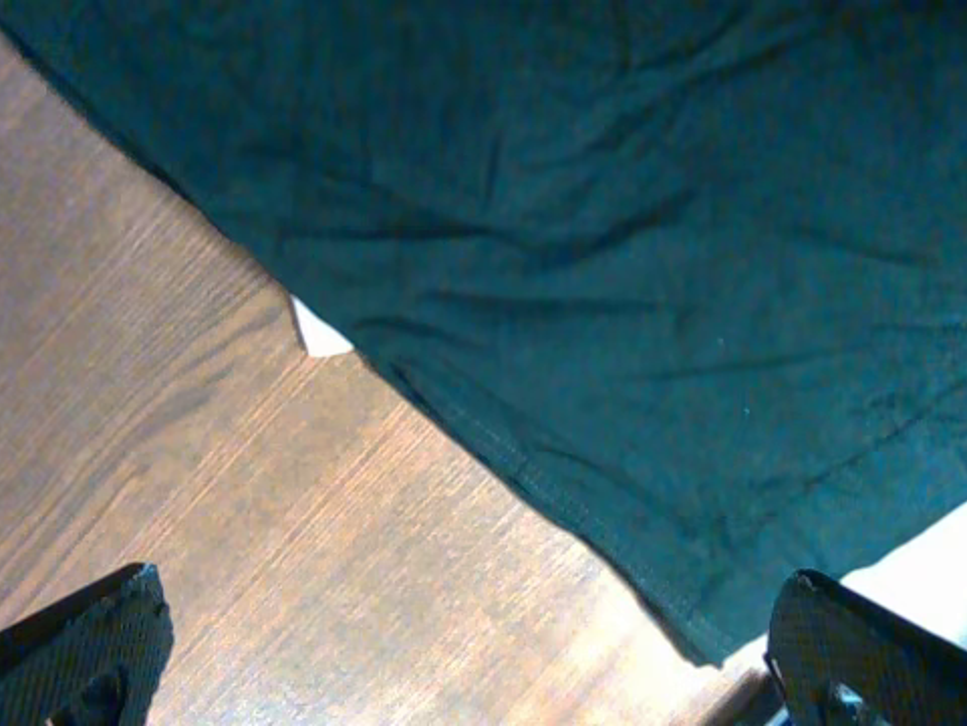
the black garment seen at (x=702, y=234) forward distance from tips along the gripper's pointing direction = 23.2cm
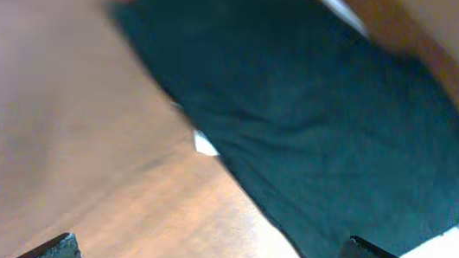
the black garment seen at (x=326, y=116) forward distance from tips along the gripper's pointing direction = 31.1cm
